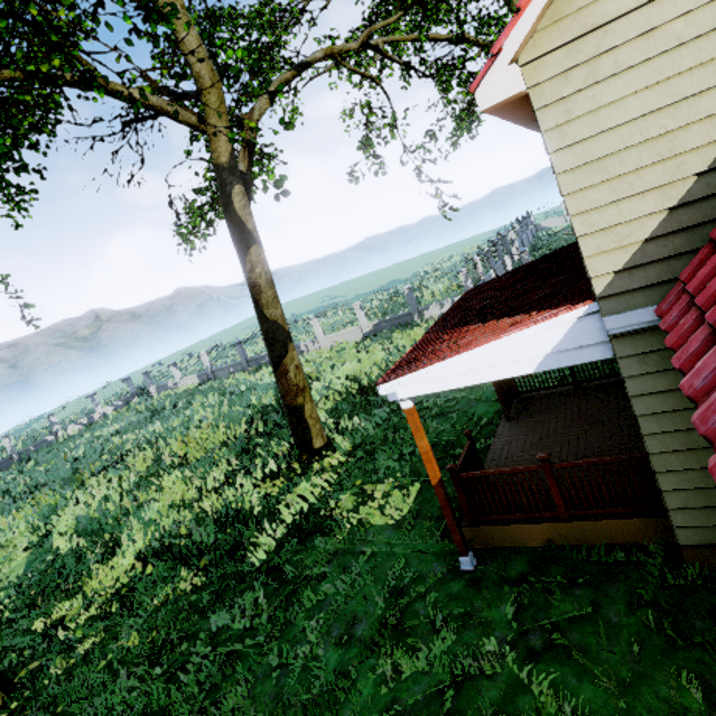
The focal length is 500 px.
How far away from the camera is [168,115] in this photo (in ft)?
42.0

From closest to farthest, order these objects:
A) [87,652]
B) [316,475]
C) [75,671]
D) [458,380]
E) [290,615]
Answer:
[458,380] < [290,615] < [75,671] < [87,652] < [316,475]

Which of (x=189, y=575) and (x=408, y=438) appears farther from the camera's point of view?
(x=408, y=438)

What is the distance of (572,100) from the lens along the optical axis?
514 cm

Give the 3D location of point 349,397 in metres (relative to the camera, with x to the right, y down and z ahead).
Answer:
(-0.34, 1.37, 18.65)

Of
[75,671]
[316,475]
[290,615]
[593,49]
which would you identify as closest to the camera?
[593,49]

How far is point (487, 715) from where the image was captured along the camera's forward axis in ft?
18.8

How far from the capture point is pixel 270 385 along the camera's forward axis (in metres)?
24.9

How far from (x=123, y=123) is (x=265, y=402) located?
495 inches

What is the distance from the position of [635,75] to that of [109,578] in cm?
1362

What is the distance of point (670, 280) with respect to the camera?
5.42 metres

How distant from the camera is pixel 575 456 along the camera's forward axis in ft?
29.8

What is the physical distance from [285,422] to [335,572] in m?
10.1

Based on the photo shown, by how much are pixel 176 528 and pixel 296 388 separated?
4622 millimetres

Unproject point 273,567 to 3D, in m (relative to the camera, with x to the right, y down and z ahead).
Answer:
(-1.67, 4.00, 10.19)

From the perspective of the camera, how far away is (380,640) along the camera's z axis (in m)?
7.37

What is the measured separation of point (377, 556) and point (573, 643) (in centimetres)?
370

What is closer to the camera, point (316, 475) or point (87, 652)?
point (87, 652)

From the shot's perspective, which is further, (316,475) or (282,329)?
(282,329)

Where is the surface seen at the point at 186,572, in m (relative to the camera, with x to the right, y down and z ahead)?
(-3.67, 4.47, 11.11)

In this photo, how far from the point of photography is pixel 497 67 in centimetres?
506

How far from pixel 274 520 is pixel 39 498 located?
15.7 metres

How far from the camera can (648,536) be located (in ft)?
23.6
